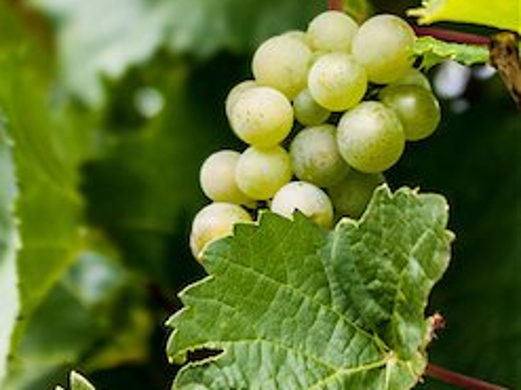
(1) How far does the small grape cluster located at (323, 121) lie from the point of view of this shot? (in m) Answer in a sentence.
Solution: In this image, the depth of the small grape cluster located at (323, 121) is roughly 0.421 m.
